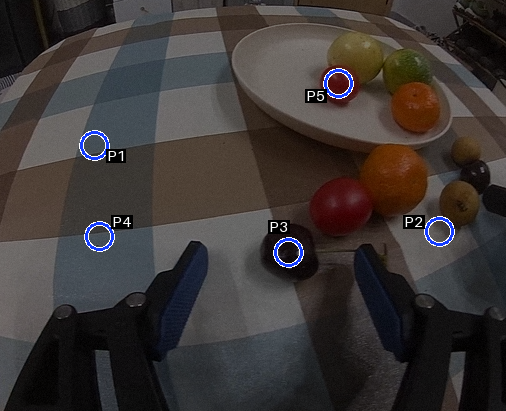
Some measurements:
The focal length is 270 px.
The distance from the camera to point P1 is 19 cm.
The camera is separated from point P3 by 13 cm.
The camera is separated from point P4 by 15 cm.
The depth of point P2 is 16 cm.
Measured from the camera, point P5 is 20 cm away.
